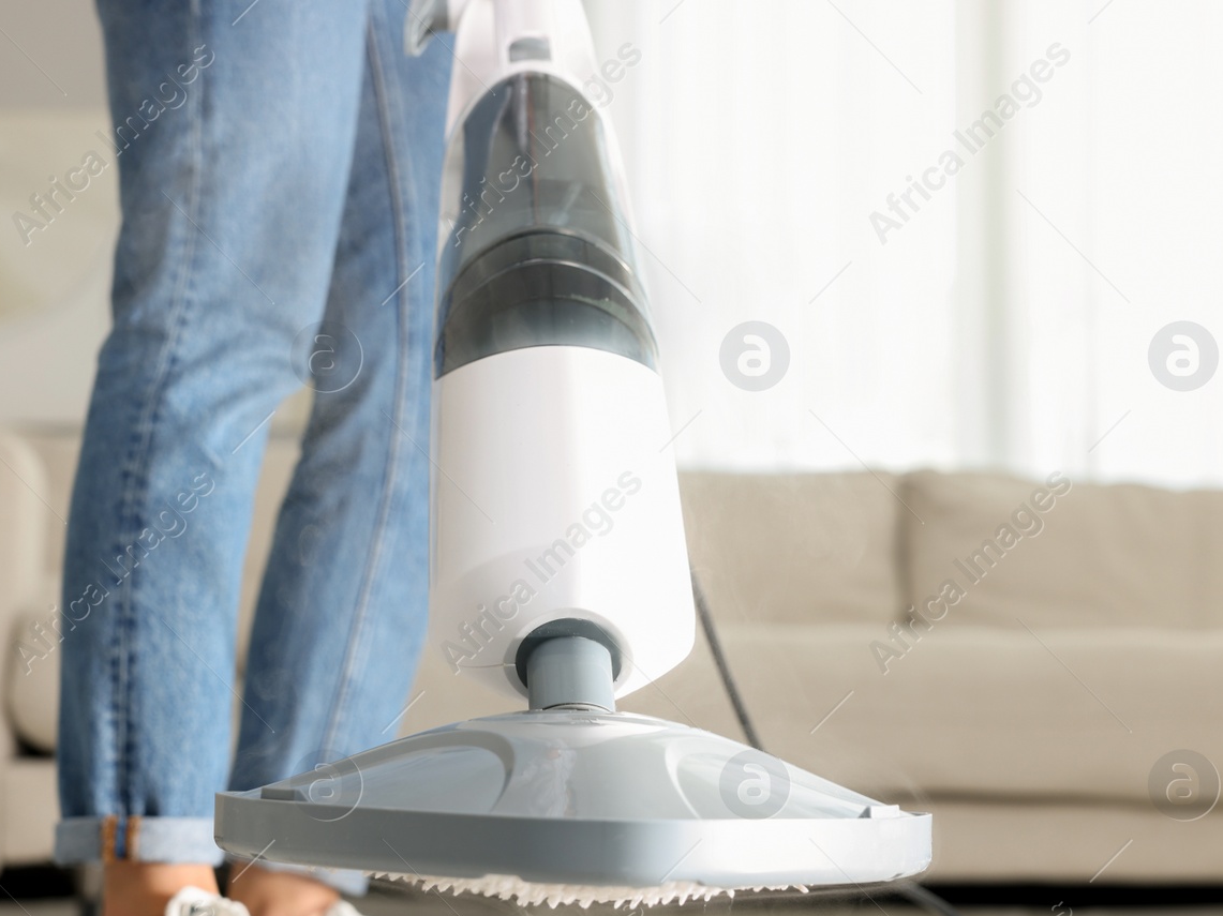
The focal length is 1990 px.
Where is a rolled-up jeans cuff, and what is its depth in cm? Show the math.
Position in the image: (137, 840)
Edge pixels: (53, 839), (224, 851)
Span in pixels = √((224 − 53)² + (851 − 839)²) = 171 px
True span ≈ 11.2 cm
Depth = focal length × true span / span in pixels = 1990 × 11.2 / 171 = 130.3 cm
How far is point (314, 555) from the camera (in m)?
1.464
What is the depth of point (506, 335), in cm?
110.3
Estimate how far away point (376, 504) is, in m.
1.480
